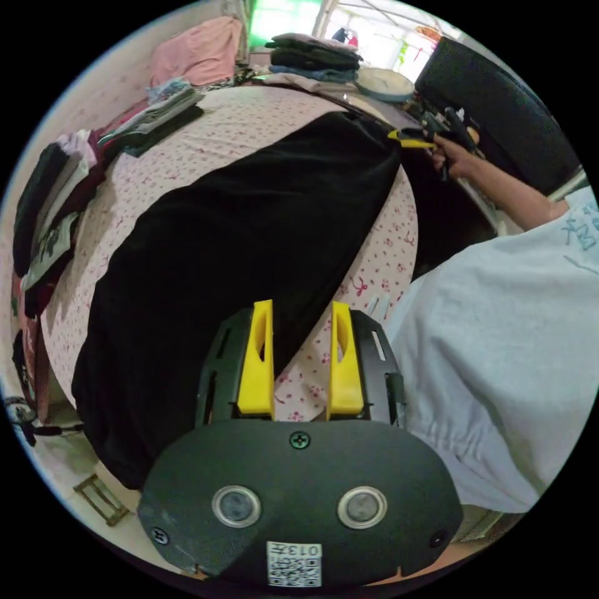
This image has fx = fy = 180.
1. How far is the surface at (260, 259) from where the picture was taken? Report lengths in centimetres. A rough figure will do. Number only.
25
2. How far is the surface at (359, 271) from where the picture was taken? Report lengths in centimetres. A rough figure will do. Number only.
30
3. How far is the surface at (413, 204) from where the picture was taken? Report lengths in centimetres. A rough figure will do. Number only.
35
4. How far is the surface at (160, 392) from where the picture was taken? Report lengths in centimetres. A rough figure will do. Number only.
19
5. How far is the surface at (319, 195) from where the picture was taken? Report lengths in centimetres. A rough figure will do. Number only.
28
6. How far is the surface at (287, 377) from where the picture was taken? Report lengths in centimetres. A rough figure will do. Number only.
25
